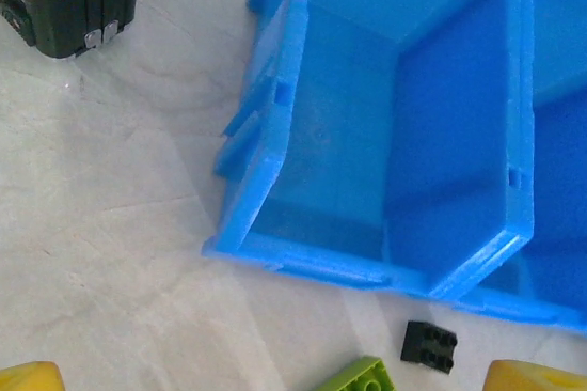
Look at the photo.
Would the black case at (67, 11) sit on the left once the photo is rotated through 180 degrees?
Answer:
no
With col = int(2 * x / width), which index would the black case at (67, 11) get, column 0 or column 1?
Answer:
column 0
